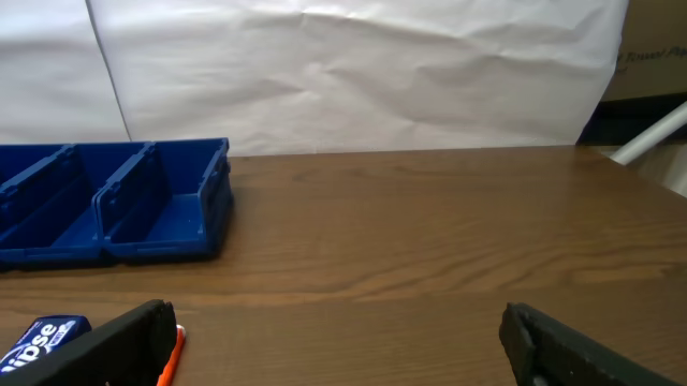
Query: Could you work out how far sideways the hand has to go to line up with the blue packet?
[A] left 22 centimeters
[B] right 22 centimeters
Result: [A]
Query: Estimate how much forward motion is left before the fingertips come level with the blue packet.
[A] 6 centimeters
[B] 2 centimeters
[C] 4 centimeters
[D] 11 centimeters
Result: [D]
